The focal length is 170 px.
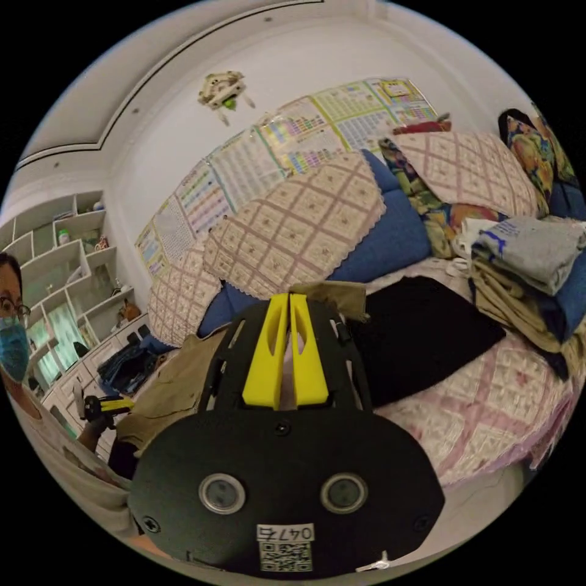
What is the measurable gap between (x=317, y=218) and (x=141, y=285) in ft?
9.199

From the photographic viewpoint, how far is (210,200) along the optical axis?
152.2 cm

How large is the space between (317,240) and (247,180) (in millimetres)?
1104

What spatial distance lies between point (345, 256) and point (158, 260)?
2507mm

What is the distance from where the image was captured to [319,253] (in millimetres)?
882

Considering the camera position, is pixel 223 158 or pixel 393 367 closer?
pixel 393 367

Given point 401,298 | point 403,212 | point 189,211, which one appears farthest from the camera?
point 189,211

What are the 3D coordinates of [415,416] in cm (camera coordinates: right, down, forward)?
(25.3, 24.9, 24.8)

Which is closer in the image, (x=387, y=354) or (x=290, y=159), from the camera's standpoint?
(x=387, y=354)

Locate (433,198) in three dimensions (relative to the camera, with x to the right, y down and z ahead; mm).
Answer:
(785, -552, 680)

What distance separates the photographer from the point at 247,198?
1.453 metres

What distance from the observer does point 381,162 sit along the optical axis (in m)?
0.818

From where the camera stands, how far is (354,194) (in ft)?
2.678

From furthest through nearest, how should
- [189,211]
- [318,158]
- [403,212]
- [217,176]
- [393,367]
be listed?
[189,211]
[217,176]
[318,158]
[403,212]
[393,367]

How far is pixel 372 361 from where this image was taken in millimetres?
427

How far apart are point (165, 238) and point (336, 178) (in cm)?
218.8

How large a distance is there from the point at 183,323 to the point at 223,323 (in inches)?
17.69

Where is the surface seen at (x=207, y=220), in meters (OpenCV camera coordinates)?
(-0.944, -0.829, 1.617)

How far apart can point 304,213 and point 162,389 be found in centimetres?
136.9

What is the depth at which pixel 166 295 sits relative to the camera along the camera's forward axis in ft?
4.689

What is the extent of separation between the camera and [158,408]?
61.1cm

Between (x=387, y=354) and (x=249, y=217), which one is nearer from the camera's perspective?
(x=387, y=354)

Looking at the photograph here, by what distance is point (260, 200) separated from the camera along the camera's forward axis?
39.92 inches
